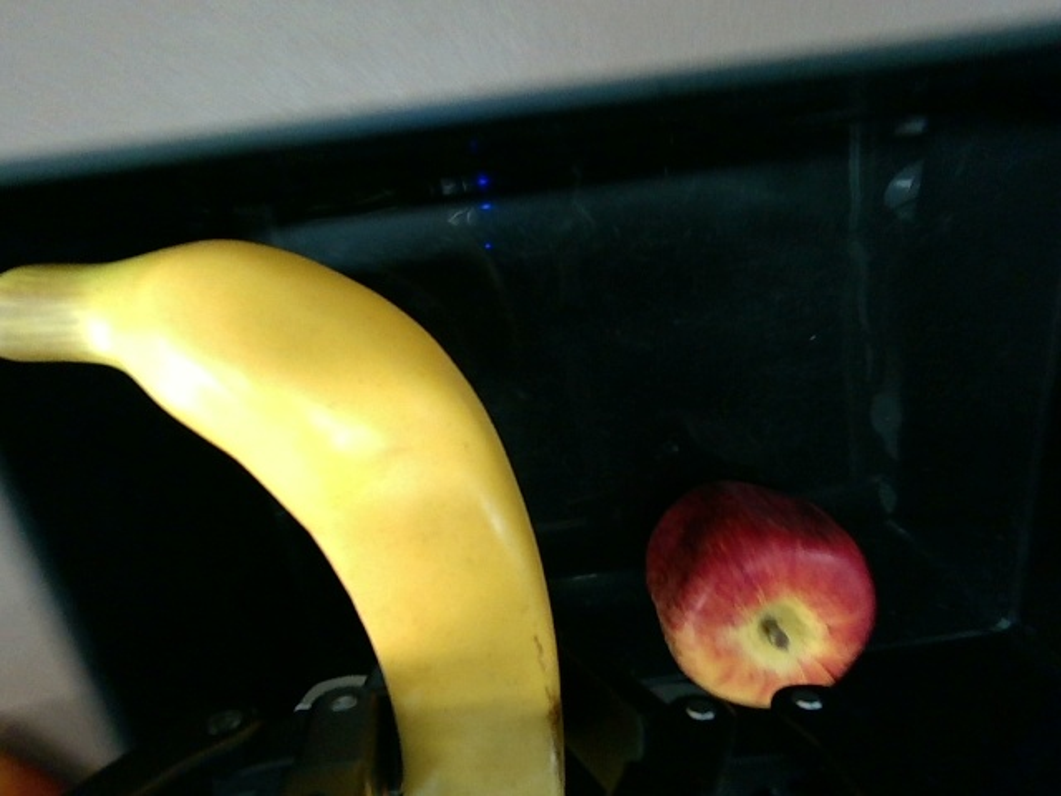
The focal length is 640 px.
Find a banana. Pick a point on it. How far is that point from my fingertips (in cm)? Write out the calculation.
Where the fingertips would meet: at (495, 648), depth: about 16.4 cm
Banana: at (382, 481), depth: about 10.8 cm
Forward = object depth - fingertip depth = 10.8 - 16.4 = -5.6 cm
Right of the fingertips: about -1.6 cm
Down from the fingertips: about -4.9 cm
Distance = sqrt(forward^2 + right^2 + down^2) = sqrt((-5.6)^2 + (-1.6)^2 + (-4.9)^2) = 7.6 cm
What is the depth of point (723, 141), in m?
0.21
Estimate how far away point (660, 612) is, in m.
0.25
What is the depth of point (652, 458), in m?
0.25
